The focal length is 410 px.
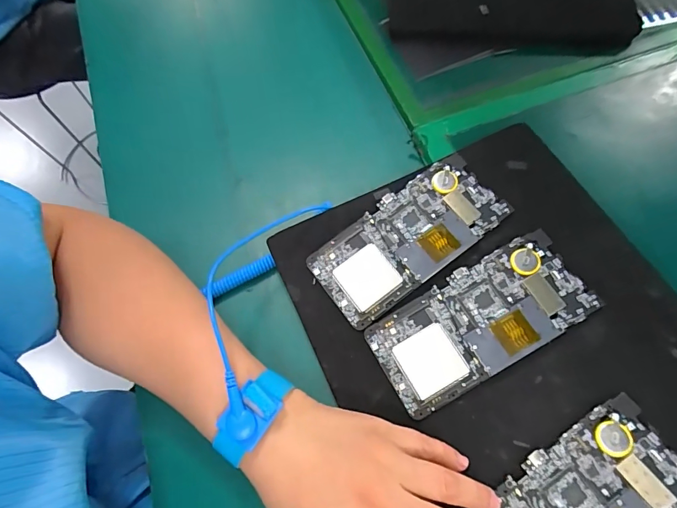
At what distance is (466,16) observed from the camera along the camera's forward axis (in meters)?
0.417

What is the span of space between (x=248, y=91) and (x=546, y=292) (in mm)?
689

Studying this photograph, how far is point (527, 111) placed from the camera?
38.0 centimetres

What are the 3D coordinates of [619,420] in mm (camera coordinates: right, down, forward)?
(179, 106, 259)

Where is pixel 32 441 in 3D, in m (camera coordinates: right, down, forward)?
(-0.158, 0.097, 0.211)

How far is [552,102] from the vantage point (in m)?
0.381

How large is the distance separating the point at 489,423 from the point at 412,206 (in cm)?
16.9

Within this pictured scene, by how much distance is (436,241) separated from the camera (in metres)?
0.319

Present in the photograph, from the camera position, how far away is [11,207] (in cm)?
25.6

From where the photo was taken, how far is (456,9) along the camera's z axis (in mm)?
419

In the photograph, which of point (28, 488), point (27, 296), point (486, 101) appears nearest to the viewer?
point (28, 488)

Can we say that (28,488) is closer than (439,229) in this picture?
Yes

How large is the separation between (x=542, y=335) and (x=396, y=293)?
10.5cm

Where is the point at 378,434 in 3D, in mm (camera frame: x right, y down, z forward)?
(25, 111, 251)

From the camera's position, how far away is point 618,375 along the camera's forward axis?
0.273 metres

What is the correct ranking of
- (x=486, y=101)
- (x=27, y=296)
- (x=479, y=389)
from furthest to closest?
(x=486, y=101) → (x=479, y=389) → (x=27, y=296)

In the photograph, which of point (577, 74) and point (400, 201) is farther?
point (577, 74)

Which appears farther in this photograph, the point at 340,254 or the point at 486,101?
the point at 486,101

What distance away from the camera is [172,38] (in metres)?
0.718

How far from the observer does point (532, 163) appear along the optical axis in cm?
33.8

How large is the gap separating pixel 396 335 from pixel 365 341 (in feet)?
0.078

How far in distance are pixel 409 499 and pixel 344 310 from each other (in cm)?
13.4

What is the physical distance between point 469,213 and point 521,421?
153mm
